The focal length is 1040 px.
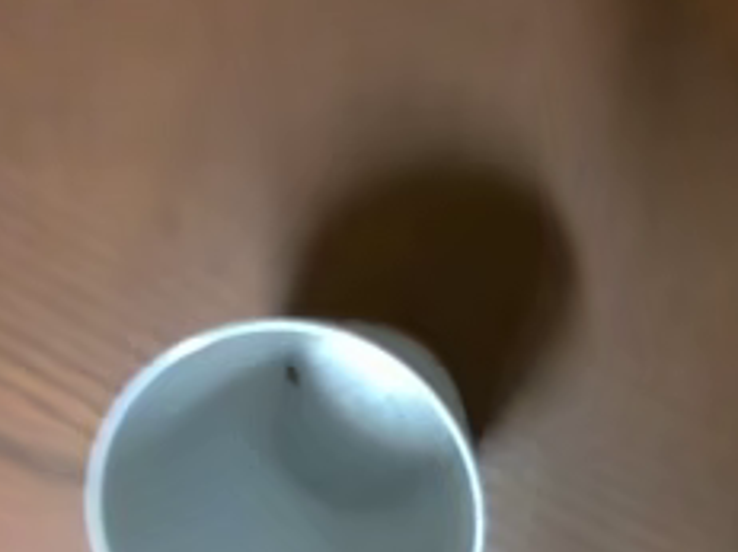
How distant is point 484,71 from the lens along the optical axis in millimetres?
278

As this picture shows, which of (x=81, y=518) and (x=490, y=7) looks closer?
(x=490, y=7)

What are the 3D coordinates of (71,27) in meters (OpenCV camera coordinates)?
(-0.077, -0.066, 0.297)

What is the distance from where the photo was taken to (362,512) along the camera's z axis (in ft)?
0.93

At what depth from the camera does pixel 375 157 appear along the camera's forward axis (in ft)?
0.93

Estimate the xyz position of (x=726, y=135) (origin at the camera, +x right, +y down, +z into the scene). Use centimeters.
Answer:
(9.6, -3.8, 26.8)

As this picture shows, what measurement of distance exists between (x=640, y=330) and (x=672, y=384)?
0.02 m

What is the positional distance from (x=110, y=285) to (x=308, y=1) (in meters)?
0.09

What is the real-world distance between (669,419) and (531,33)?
11.1 cm

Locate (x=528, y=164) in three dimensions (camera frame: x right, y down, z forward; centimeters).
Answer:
(4.4, -3.0, 27.8)

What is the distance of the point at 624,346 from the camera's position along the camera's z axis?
0.28m

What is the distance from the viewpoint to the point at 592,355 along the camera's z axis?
0.910ft

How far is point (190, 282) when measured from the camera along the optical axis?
0.29m

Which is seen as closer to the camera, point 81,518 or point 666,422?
point 666,422

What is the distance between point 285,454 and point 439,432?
0.140ft

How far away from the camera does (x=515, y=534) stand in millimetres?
284

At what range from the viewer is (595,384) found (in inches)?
10.93

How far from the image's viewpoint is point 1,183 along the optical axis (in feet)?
0.99

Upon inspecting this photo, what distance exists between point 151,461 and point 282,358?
0.06m

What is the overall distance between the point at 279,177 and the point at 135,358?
0.06 m

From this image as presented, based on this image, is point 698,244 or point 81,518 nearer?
point 698,244
